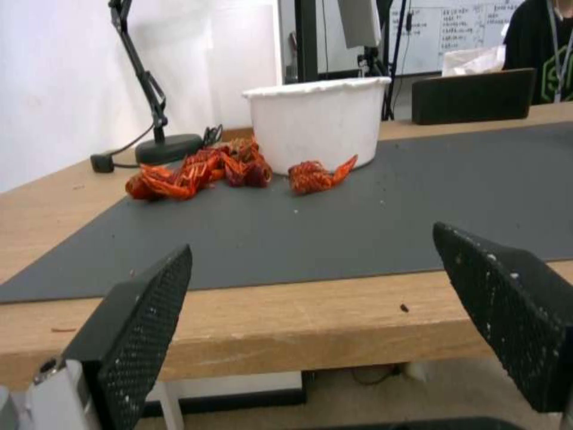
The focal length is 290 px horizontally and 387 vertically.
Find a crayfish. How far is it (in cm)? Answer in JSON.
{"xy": [197, 174], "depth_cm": 38.9}
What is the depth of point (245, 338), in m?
0.168
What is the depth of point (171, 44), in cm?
73.2
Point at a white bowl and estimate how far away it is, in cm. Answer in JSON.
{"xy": [319, 125], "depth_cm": 36.9}
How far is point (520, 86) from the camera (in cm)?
60.5
